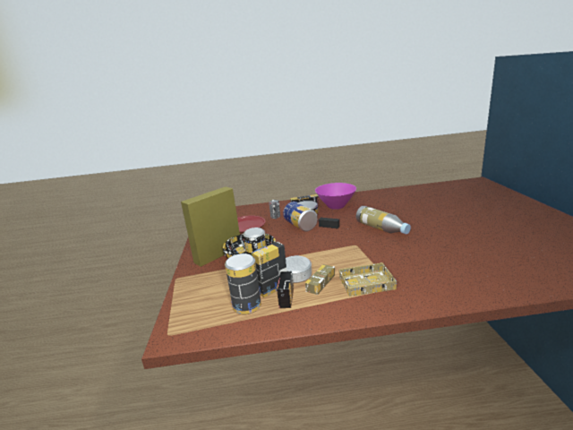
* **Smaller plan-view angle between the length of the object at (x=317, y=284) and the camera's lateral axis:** 57°
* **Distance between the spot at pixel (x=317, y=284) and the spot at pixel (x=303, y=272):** 6.2 cm
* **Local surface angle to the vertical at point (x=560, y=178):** 0°
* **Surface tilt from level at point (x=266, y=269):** 90°
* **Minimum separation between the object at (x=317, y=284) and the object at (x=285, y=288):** 3.0 cm
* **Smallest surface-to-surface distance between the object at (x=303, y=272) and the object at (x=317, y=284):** 1.9 cm
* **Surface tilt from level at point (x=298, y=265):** 1°
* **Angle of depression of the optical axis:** 22°
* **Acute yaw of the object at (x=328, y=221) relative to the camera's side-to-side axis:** 25°
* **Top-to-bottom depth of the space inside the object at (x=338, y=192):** 6.6 cm
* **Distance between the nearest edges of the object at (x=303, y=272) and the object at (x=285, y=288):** 2.3 cm
